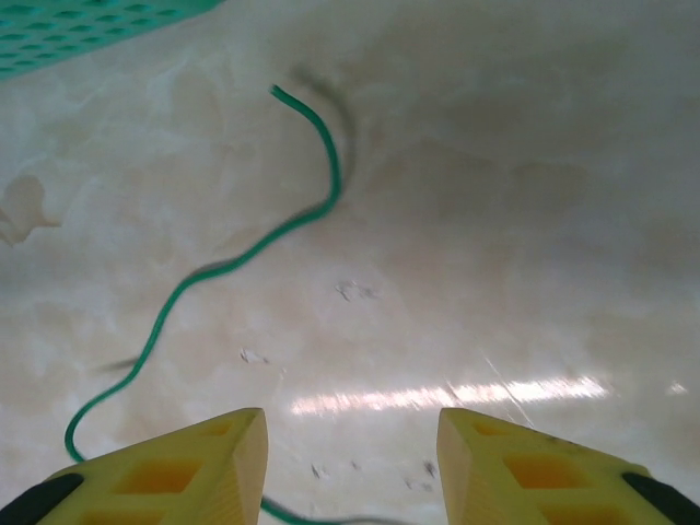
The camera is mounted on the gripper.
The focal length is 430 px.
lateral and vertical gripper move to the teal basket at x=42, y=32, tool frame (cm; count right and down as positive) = -10.0, -8.1
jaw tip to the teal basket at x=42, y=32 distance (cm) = 15.7
